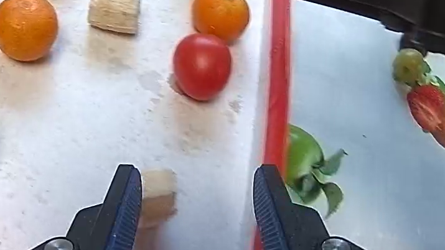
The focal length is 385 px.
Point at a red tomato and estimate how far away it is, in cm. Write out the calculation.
Pixel: (202, 67)
Endpoints: (195, 100), (207, 35)
Apparent span = sqrt((207 - 195)^2 + (100 - 35)^2) = 66 px
True span: about 3.4 cm
Depth = focal length * true span / apparent span = 385 * 3.4 / 66 = 19.8 cm
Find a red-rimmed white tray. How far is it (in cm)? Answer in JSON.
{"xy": [281, 67], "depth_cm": 20.6}
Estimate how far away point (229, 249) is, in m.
0.16
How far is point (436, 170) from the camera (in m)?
0.23
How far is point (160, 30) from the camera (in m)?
0.23
